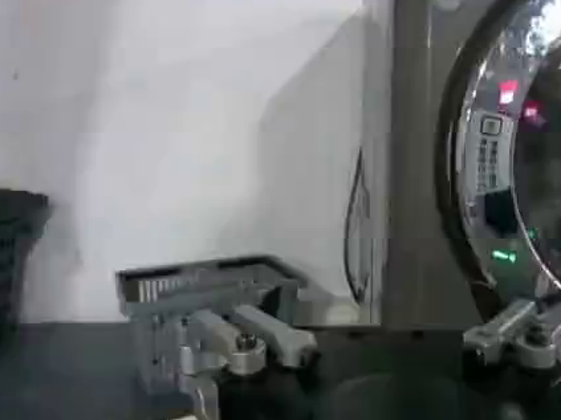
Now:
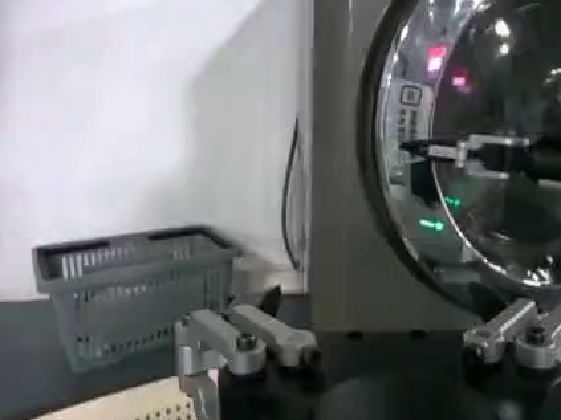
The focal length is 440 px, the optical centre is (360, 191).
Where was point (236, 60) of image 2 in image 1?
[303, 97]
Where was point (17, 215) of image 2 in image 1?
[101, 242]
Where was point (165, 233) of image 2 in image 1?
[231, 262]
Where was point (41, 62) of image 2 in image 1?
[129, 103]
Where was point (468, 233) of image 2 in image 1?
[553, 269]
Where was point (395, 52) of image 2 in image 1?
[475, 85]
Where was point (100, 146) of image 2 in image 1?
[176, 179]
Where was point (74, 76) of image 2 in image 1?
[157, 114]
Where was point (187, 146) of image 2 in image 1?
[255, 179]
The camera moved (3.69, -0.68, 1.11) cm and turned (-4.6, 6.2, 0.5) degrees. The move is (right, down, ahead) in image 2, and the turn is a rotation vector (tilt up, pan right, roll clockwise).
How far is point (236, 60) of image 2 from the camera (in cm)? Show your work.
Same point in image 1: (303, 97)
Lens distortion: small
Corrected for the turn = (303, 97) rotated by (4.6, -6.2, -0.5) degrees = (251, 58)
Shift in x = 251 - 236 = 15 px
Pixels from centre = 251 - 360 = -109 px
Depth = (focal length · move right - pixels from centre · move ahead) / shift = (440 · 3.69 - (-109) · 1.11) / 15 = (1623.6 - (-120.99)) / 15 = 1744.59 / 15 = 116.3 cm
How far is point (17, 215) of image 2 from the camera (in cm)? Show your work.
Same point in image 1: (101, 242)
Lens distortion: small
Corrected for the turn = (101, 242) rotated by (4.6, -6.2, -0.5) degrees = (35, 211)
Shift in x = 35 - 17 = 18 px
Pixels from centre = 35 - 360 = -325 px
Depth = (focal length · move right - pixels from centre · move ahead) / shift = (440 · 3.69 - (-325) · 1.11) / 18 = (1623.6 - (-360.75)) / 18 = 1984.35 / 18 = 110.2 cm
